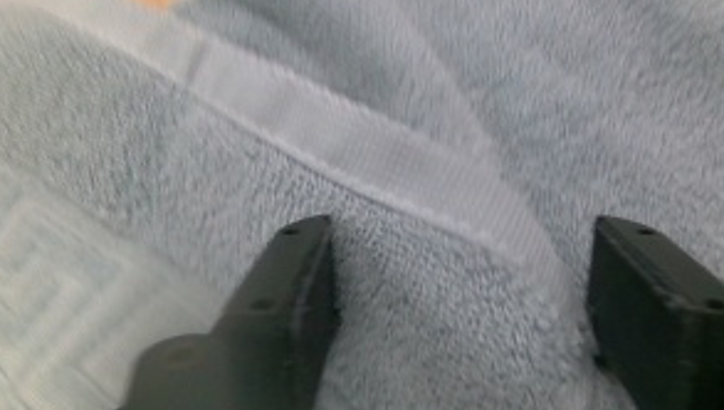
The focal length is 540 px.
Q1. Estimate the distance from the camera to the point at [362, 151]. In centimeters, please. Just the number.
A1. 11.9

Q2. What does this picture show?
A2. It shows a close-up of a soft, grey-blue terry towel with a smooth woven band, with two dark gripper fingers at the bottom of the view.

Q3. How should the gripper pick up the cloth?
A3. Pinch a fold gently and lift slowly.

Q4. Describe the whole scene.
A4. Grey-blue terry cloth fills nearly all of the view, with a smooth, flat band running diagonally across it and a paler patterned area at the lower left. Two dark, ridged gripper fingers reach in from the bottom, one towards the left and one at the right. The image is somewhat blurry, and a small patch of orange shows at the top edge.

Q5. How far back from the lens is the spot at pixel [191, 164]? In centimeters, please. Just the number.
A5. 12.6

Q6. Figure out whether the spot at pixel [470, 70] or the spot at pixel [16, 366] is nearer the camera.
A6. spot at pixel [16, 366]

